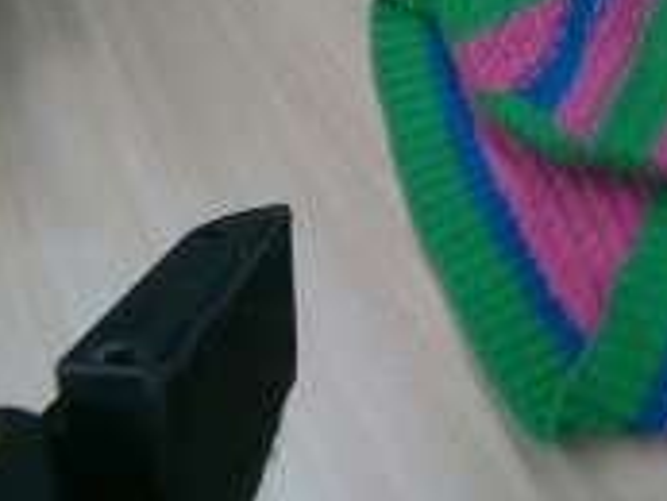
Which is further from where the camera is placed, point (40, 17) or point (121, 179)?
point (40, 17)

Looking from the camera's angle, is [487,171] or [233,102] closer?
[487,171]

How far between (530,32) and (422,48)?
3.7 cm

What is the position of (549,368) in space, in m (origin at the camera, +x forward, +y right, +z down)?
(0.186, 0.049, 0.027)

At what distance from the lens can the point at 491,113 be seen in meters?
0.21

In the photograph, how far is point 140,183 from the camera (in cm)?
25.8

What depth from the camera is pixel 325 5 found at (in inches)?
10.38

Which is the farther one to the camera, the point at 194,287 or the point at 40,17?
the point at 40,17

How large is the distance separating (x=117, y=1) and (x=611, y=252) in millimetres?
191

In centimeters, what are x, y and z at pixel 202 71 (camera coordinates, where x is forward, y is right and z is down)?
(26.9, -3.9, -5.6)

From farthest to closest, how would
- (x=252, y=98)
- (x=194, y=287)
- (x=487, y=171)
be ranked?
(x=252, y=98) → (x=487, y=171) → (x=194, y=287)

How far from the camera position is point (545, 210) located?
20.5 centimetres

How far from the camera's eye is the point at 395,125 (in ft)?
0.76

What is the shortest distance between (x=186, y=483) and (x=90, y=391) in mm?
11

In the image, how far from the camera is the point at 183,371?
71 mm

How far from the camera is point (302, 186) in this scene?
23.8cm

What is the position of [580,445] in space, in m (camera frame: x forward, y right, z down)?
(0.182, 0.055, 0.043)

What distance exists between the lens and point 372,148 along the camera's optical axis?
0.23 metres

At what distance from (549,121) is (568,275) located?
0.04m

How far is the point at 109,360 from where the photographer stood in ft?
0.23

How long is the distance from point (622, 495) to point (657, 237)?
2.31 inches

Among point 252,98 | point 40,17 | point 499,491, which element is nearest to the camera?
point 499,491

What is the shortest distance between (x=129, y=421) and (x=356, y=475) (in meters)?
0.14
